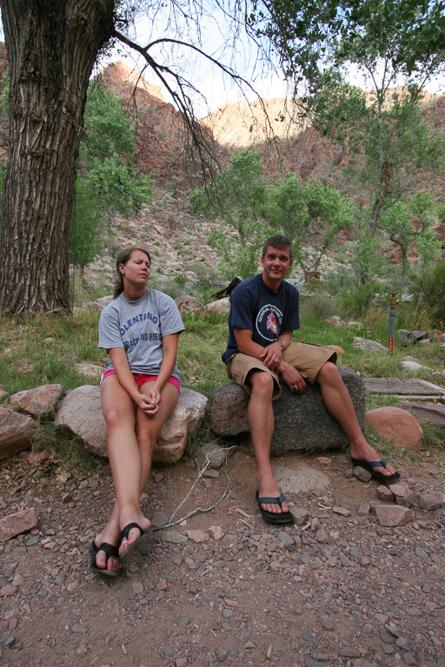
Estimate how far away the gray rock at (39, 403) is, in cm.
265.0
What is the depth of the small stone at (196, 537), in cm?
201.6
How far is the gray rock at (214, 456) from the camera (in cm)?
262.7
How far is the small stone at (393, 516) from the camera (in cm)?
215.2
